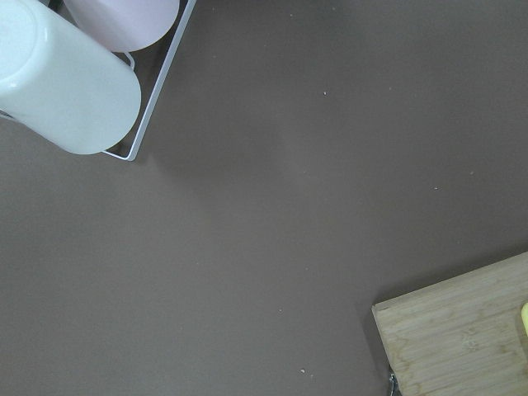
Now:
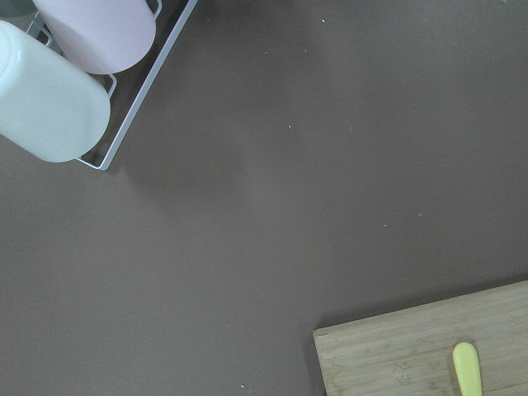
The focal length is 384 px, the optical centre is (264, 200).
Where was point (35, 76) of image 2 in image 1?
[64, 55]
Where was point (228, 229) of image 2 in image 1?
[270, 210]
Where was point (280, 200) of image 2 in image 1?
[323, 173]
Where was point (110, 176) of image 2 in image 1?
[138, 166]
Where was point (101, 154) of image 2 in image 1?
[127, 144]
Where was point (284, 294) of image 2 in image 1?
[336, 272]
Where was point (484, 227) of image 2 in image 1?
out of view
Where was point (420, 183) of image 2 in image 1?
[470, 139]
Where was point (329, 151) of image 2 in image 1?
[370, 115]
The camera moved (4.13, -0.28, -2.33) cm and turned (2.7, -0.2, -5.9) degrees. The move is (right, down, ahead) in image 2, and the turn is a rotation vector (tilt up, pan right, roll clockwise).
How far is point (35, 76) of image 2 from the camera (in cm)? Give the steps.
Match in image 1: (64, 55)
Lens distortion: small
Corrected for the turn = (64, 55) rotated by (-2.7, 0.2, 5.9) degrees = (84, 56)
Parallax in x = 84 - 35 = 49 px
Pixels from centre = 84 - 264 = -180 px
Depth = (focal length * move right - pixels from centre * move ahead) / parallax = (384 * 4.13 - (-180) * (-2.33)) / 49 = (1585.92 - 419.4) / 49 = 1166.52 / 49 = 23.8 cm
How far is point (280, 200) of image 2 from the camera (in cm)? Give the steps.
Match in image 1: (323, 173)
Lens distortion: small
Corrected for the turn = (323, 173) rotated by (-2.7, 0.2, 5.9) degrees = (326, 197)
Parallax in x = 326 - 280 = 46 px
Pixels from centre = 326 - 264 = 62 px
Depth = (focal length * move right - pixels from centre * move ahead) / parallax = (384 * 4.13 - 62 * (-2.33)) / 46 = (1585.92 - (-144.46)) / 46 = 1730.38 / 46 = 37.6 cm
